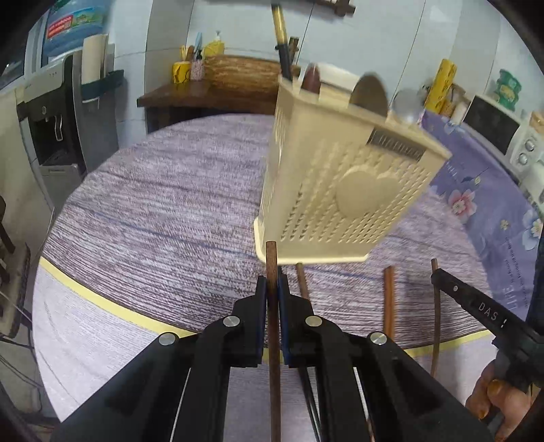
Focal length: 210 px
What depth would a depth sensor at the camera report for point 431,220? In inches, please.
12.8

Between point 304,323 and point 414,93, which is further from where the shot was taken?
point 414,93

Compute the depth of point 278,398 in camera coordinates. In inches, please.
3.5

